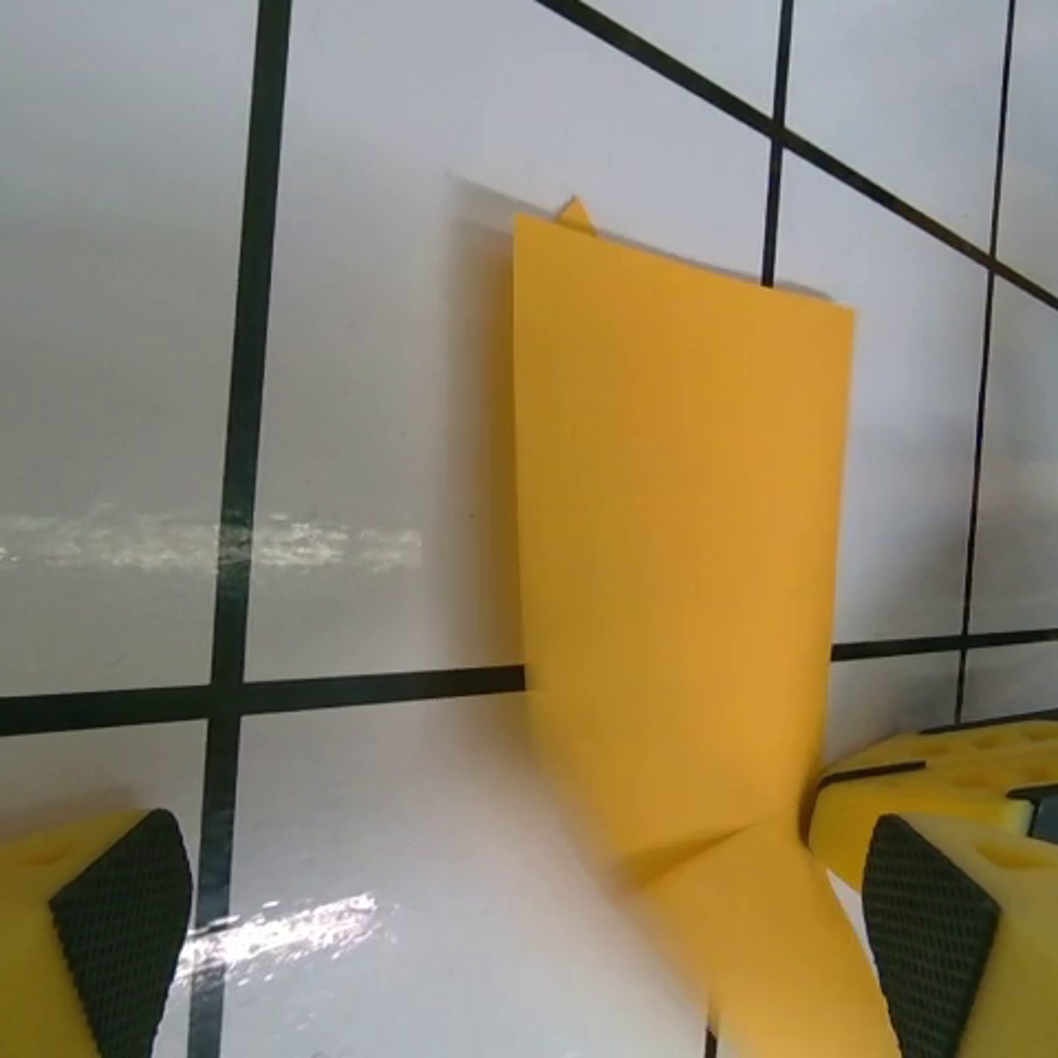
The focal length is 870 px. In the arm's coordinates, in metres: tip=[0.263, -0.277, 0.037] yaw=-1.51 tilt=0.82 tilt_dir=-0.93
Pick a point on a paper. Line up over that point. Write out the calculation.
Paper: pixel (684, 554)
Spot straight below the gripper: (381, 785)
Offset right in the picture ≈ 0.060 m
Offset up in the picture ≈ 0.027 m
Picture right, in the arm's axes = (cos(yaw), sin(yaw)) = (cos(-1.51), sin(-1.51)) = (0.061, -0.998)
Picture up, in the arm's axes = (-sin(yaw), cos(yaw)) = (0.998, 0.061)
Move = offset right · picture right + offset up · picture up = 0.060 · (0.061, -0.998) + 0.027 · (0.998, 0.061) = (0.031, -0.058) m
New position = tip + move = (0.263, -0.277) + (0.031, -0.058) = (0.294, -0.335) m
Length of the move = √(0.031² + (-0.058)²) = 0.066 m
Lined up to begin with (within 0.02 m)? 0.066 ≥ 0.02, so no
